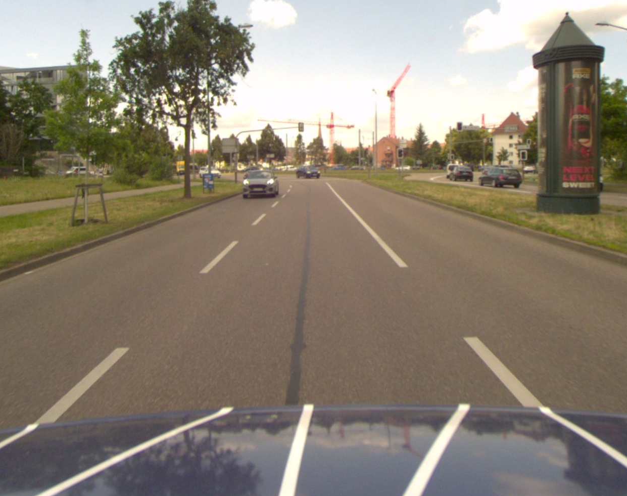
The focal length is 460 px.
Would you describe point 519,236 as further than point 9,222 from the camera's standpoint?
No

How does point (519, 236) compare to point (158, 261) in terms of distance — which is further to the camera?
point (519, 236)

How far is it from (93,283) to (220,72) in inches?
726

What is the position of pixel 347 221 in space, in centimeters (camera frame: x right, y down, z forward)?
(101, -85, 1396)

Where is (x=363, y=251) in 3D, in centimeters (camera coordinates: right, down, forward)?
(96, 2, 917)

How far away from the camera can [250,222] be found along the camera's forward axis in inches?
571

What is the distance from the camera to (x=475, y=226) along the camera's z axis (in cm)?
1193

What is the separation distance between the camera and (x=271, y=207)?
1970 centimetres

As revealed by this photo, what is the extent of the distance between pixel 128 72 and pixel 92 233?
998 centimetres

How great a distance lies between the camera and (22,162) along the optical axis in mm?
66548

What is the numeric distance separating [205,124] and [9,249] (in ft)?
54.4

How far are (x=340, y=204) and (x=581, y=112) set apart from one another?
10230 millimetres

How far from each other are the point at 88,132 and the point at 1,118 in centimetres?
6853

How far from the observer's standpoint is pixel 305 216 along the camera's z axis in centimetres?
1564

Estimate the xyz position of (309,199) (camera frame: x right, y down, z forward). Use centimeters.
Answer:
(-22, -251, 2319)

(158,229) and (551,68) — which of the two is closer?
(551,68)

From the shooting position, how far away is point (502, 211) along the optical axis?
41.0 feet

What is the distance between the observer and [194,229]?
1322cm

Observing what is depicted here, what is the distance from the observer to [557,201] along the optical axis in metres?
12.1

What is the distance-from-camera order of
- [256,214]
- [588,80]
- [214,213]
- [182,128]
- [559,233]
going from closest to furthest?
[559,233], [588,80], [256,214], [214,213], [182,128]

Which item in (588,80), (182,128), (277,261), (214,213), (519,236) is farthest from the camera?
(182,128)

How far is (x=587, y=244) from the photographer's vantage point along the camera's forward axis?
7.94 m

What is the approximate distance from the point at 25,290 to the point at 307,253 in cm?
471
